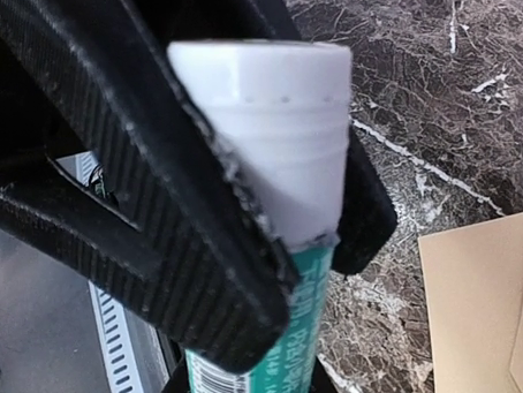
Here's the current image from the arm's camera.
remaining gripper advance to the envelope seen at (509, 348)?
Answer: Something like 66 mm.
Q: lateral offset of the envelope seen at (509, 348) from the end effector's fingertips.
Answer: Around 169 mm to the right.
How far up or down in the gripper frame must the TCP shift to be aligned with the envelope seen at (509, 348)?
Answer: Nudge it 105 mm down.
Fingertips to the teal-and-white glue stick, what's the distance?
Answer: 80 mm in a straight line.
